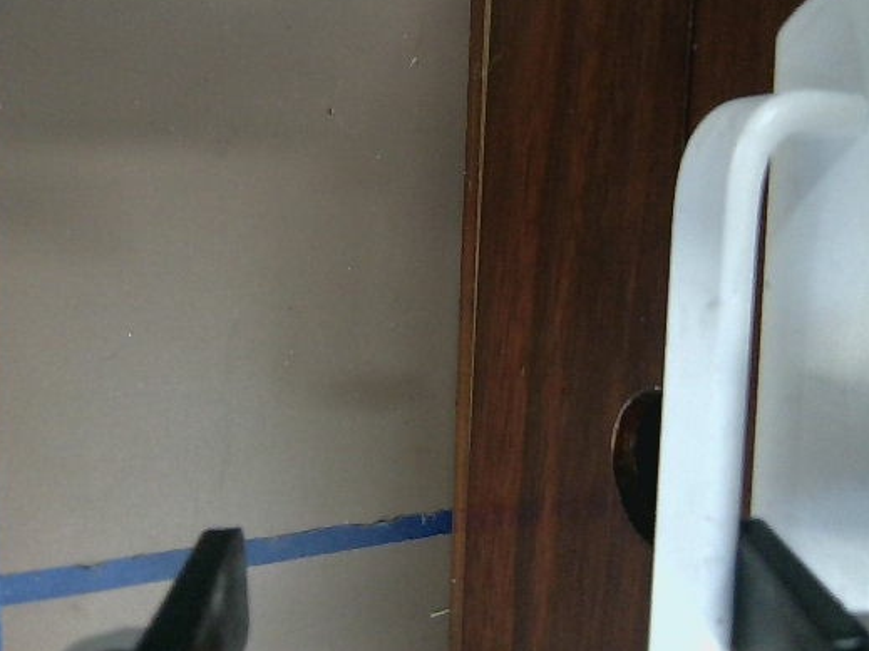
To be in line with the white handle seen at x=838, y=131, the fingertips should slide 6.2 centimeters right.
